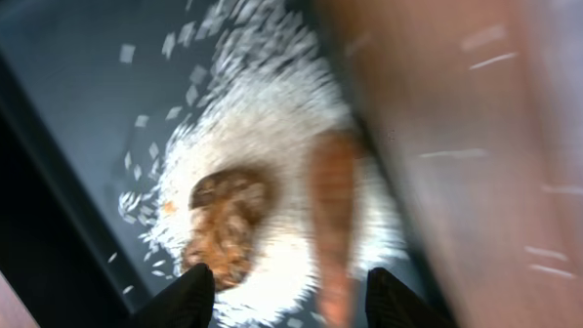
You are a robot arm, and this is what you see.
The brown food stick seen at (334, 153) is how far from the camera?
[A] 24.3 centimetres [B] 43.3 centimetres [C] 13.6 centimetres
Answer:
[C]
Shift the hand to face the brown food stick seen at (334, 153): how much over and up or down?
Answer:
right: 1.9 centimetres, up: 1.8 centimetres
